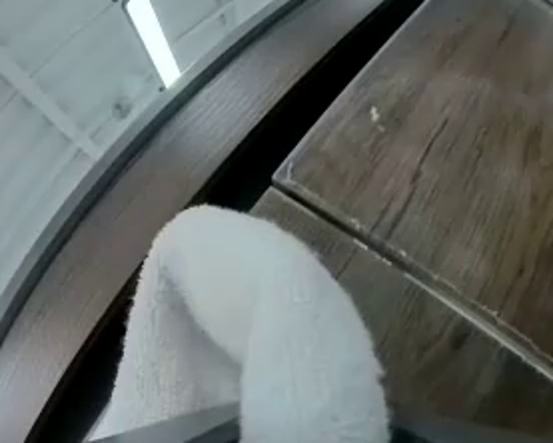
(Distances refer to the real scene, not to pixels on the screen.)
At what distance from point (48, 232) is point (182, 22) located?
324.0cm

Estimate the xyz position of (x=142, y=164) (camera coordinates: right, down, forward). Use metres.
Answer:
(-0.082, -0.036, 0.179)

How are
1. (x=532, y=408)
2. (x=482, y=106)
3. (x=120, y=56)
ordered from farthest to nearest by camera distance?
1. (x=120, y=56)
2. (x=482, y=106)
3. (x=532, y=408)

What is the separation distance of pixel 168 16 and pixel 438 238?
3.192 meters

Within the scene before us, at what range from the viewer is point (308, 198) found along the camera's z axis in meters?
0.171

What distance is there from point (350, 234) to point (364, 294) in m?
0.034

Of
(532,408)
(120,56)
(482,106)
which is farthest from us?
(120,56)

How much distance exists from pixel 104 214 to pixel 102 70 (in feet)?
9.520

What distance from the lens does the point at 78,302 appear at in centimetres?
15.6

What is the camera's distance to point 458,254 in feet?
0.509

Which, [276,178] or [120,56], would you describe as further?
[120,56]

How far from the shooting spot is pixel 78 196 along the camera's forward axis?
0.171 metres

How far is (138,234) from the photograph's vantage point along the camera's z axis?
167mm

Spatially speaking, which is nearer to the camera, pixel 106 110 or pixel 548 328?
pixel 548 328

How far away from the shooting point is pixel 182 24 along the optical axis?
2675 millimetres

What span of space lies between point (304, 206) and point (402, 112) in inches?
3.77

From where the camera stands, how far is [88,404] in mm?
142

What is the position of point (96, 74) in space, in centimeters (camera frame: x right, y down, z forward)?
(-154.8, -127.4, 232.5)

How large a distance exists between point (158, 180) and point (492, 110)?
235 mm

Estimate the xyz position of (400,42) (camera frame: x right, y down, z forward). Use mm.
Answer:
(94, -142, 209)

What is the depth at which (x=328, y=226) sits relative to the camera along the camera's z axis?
16.4 centimetres

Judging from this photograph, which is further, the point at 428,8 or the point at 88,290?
the point at 428,8

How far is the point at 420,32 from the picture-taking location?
21.4 cm
